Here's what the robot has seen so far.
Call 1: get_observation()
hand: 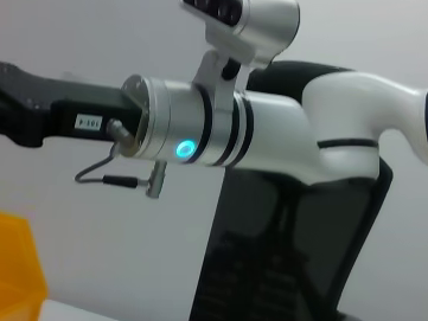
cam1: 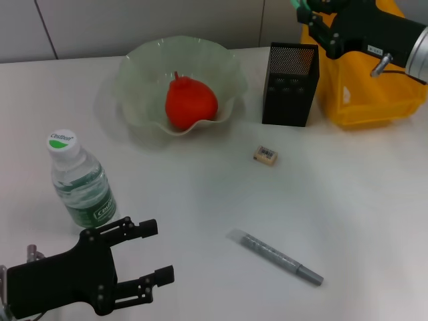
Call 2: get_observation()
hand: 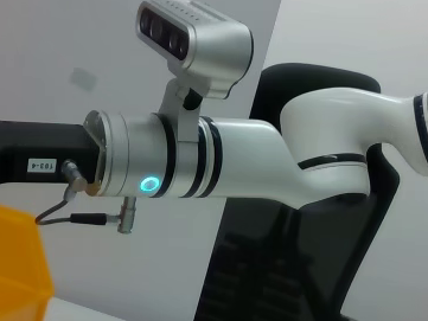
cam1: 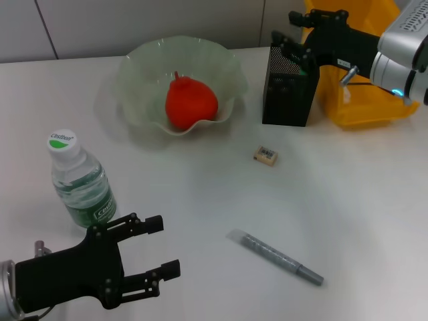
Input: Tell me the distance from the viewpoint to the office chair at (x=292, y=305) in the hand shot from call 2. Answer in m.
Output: 1.697 m
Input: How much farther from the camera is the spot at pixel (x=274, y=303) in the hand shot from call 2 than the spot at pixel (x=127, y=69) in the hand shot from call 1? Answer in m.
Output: 0.849 m
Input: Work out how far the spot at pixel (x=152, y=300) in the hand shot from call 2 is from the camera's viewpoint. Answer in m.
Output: 0.852 m
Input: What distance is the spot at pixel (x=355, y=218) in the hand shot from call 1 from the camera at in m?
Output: 1.730 m
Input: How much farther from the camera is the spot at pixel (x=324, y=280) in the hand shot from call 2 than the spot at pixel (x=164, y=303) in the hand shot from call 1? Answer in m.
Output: 0.846 m
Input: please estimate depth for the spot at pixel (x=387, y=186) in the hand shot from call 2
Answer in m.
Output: 1.717 m
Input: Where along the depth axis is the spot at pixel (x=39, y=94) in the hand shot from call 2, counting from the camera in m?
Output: 0.855 m
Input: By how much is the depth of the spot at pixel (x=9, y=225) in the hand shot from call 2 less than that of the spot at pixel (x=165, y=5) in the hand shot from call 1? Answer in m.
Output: 0.258 m
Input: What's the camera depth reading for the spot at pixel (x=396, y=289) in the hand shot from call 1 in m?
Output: 2.485 m
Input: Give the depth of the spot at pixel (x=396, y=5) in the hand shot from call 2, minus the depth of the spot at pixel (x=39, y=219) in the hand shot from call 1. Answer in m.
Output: 1.484 m
